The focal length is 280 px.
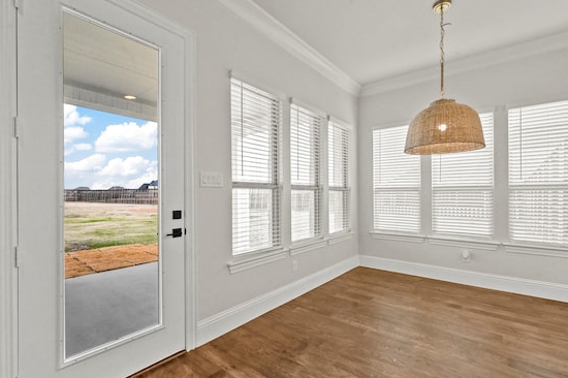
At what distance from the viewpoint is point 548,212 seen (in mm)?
3120

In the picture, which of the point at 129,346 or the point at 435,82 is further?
the point at 435,82

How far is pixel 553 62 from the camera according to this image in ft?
10.3

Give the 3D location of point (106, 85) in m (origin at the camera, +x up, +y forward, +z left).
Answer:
(0.66, 1.83, 1.13)

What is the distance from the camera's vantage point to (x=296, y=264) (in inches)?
130

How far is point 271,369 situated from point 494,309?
2508 millimetres

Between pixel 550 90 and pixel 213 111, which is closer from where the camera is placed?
pixel 213 111

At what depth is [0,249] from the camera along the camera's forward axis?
1.42 m

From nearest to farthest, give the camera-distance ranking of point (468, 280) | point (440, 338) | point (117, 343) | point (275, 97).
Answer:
point (117, 343), point (440, 338), point (275, 97), point (468, 280)

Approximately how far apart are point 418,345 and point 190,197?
7.18ft

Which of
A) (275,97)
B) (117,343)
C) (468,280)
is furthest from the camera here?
(468,280)

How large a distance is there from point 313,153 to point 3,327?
309 cm

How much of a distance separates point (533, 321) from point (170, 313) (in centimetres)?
329

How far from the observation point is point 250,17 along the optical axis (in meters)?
2.72

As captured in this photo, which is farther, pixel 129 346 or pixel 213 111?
pixel 213 111

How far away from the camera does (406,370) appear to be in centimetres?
186

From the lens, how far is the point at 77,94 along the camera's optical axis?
1699 millimetres

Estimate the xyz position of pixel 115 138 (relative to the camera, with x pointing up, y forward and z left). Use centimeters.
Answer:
(32, 186, 110)

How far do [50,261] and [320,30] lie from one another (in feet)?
10.3

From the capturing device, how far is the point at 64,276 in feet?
5.29

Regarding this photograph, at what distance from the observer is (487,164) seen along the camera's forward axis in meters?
3.52

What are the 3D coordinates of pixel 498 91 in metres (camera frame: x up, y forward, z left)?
(1.24, 3.47, -2.74)

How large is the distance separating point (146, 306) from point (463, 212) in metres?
3.88
